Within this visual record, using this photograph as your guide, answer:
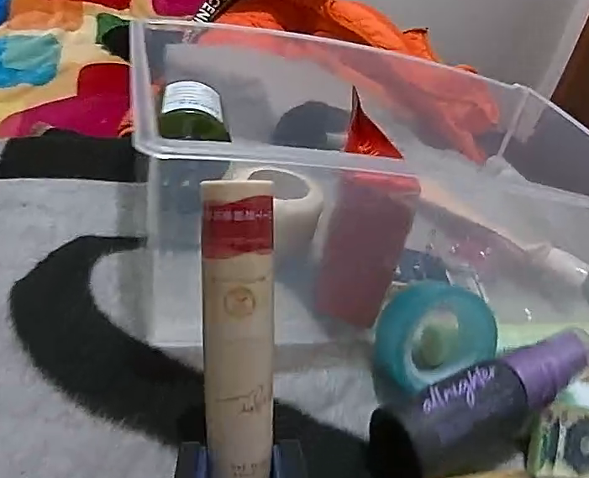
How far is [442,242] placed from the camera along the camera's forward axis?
161mm

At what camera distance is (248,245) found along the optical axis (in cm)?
10.5

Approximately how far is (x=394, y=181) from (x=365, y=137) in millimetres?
70

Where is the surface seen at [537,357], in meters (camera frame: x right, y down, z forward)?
(0.077, 0.034, 0.147)

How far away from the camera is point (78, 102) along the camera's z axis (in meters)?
0.46

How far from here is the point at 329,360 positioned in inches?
6.70

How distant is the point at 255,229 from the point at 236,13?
0.54 meters

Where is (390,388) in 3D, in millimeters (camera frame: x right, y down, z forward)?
(33, 49, 166)

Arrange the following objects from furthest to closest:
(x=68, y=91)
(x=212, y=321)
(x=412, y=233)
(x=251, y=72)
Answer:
(x=68, y=91)
(x=251, y=72)
(x=412, y=233)
(x=212, y=321)

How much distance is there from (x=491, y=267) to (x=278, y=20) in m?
0.48

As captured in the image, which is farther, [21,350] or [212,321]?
[21,350]

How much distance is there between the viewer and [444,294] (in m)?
0.16

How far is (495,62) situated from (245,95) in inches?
88.68

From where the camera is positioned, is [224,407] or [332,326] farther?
[332,326]

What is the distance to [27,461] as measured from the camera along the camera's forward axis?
0.11m

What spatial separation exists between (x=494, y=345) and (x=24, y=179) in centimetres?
20.4

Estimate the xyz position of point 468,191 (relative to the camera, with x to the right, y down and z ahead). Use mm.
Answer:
(52, -15, 149)

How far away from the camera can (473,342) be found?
15.5cm

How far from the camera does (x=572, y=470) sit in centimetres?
14.1

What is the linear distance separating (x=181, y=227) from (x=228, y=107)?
157 mm

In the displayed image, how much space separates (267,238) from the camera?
0.11 meters

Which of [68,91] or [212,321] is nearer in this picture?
[212,321]

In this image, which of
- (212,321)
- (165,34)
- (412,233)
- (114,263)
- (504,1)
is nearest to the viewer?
(212,321)
